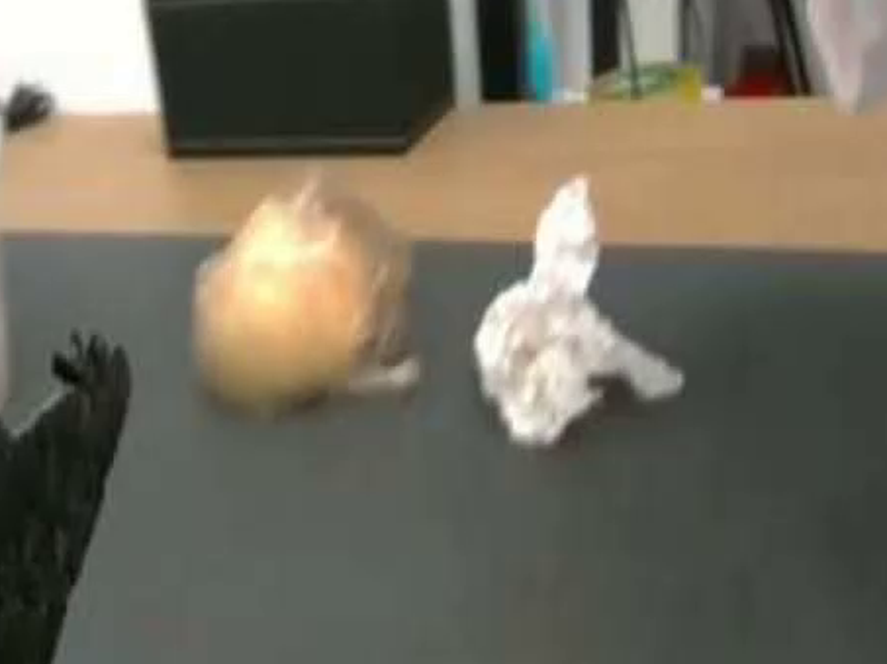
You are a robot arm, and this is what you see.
- Jaw opening for the plastic-wrapped bun? [m] Tell me briefly.
- Width-wise, the plastic-wrapped bun comes in at 0.089 m.
- I need the actual distance from the plastic-wrapped bun seen at (x=302, y=296) to the white tissue seen at (x=551, y=345), not the on-screen one. [m] Tell me briefly.
- Straight-line distance, the plastic-wrapped bun seen at (x=302, y=296) to the white tissue seen at (x=551, y=345): 0.101 m.
- Where along the depth axis is the white tissue, counting from the camera? [m] Tell me briefly.
- From the viewpoint of this photo, the white tissue is 0.373 m away.
- Give me the range from the camera to the plastic-wrapped bun. [m] Tell me briefly.
- The z-distance from the camera to the plastic-wrapped bun is 0.388 m.
